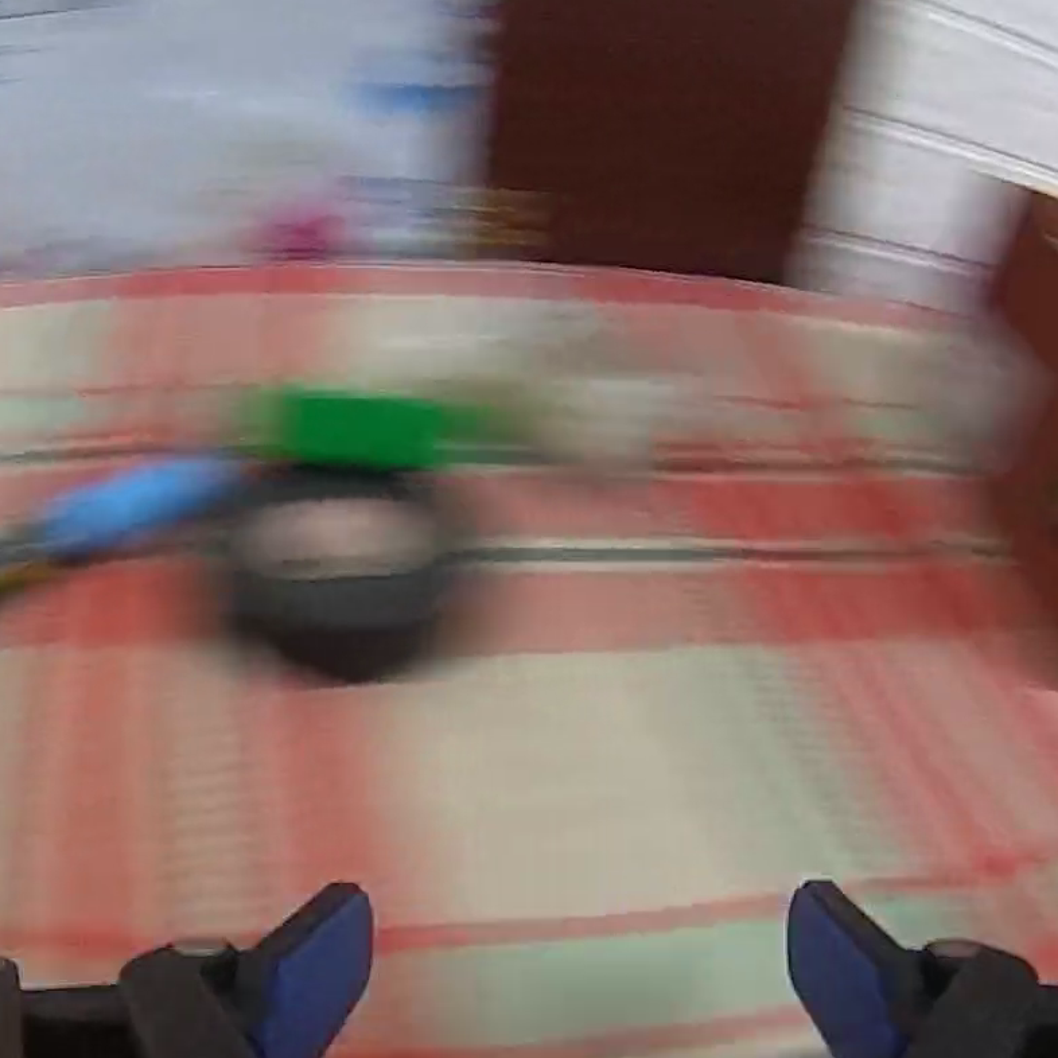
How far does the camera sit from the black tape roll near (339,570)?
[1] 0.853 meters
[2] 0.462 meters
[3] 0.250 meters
[3]
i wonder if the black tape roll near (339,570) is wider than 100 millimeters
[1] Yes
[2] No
[2]
